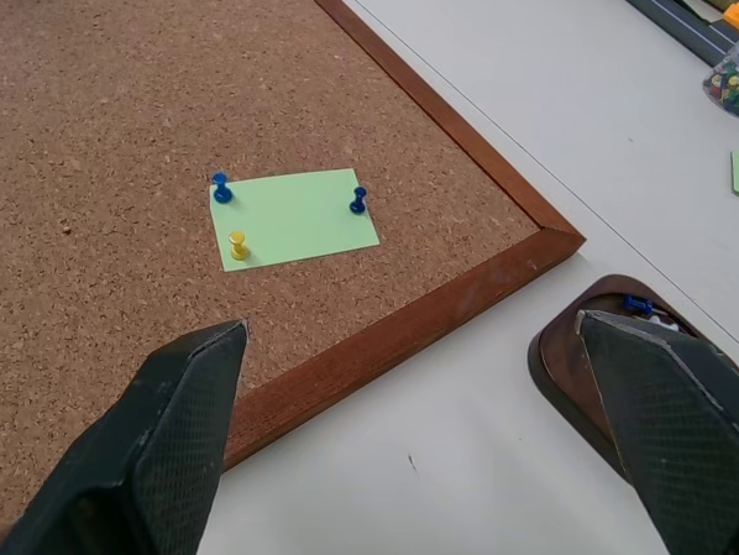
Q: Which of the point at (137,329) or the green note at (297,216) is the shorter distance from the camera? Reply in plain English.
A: I'd say the point at (137,329).
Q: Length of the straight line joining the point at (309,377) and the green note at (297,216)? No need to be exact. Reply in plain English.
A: ~82 mm
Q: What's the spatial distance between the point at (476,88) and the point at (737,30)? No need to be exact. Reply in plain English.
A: approx 290 mm
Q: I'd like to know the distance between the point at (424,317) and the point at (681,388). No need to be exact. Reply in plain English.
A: Best guess: 150 mm.
